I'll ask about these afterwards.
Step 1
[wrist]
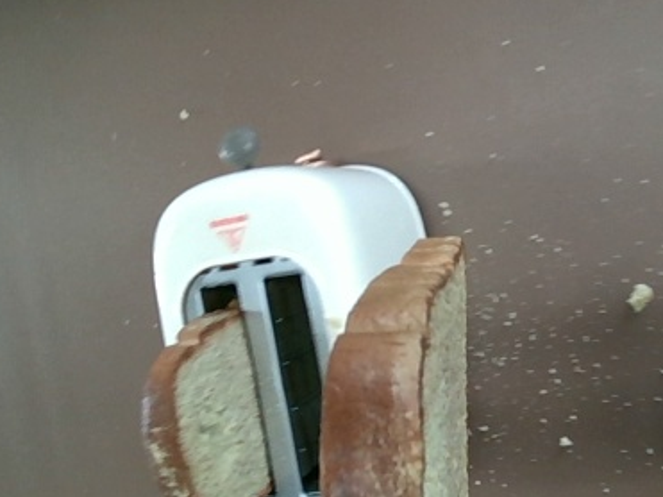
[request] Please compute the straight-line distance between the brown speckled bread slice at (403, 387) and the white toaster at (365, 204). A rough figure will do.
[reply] 30 centimeters.
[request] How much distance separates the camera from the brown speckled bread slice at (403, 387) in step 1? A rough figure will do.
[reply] 13 centimeters.
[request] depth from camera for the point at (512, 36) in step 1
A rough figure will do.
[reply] 49 centimeters.
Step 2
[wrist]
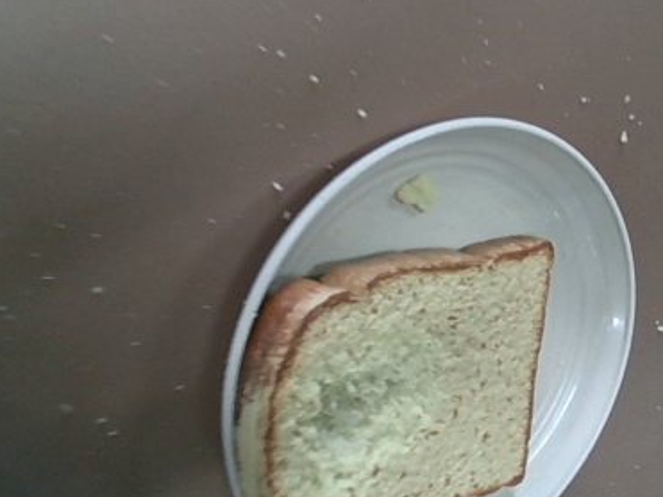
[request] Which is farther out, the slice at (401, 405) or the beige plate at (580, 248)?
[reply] The beige plate.
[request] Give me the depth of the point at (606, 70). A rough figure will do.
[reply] 30 centimeters.
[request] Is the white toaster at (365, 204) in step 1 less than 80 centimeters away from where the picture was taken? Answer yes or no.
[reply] Yes.
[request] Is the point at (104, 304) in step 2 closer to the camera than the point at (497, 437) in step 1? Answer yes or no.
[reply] Yes.
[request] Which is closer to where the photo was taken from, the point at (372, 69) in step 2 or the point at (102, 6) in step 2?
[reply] The point at (102, 6) in step 2.
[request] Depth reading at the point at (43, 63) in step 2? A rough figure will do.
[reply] 21 centimeters.
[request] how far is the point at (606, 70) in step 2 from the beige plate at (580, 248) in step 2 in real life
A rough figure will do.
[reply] 8 centimeters.
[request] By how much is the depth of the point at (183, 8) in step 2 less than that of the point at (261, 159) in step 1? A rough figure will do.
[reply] 35 centimeters.
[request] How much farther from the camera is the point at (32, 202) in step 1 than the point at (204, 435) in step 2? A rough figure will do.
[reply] 40 centimeters.
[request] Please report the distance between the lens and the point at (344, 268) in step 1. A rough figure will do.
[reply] 38 centimeters.
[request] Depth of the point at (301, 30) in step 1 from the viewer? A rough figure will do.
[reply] 55 centimeters.
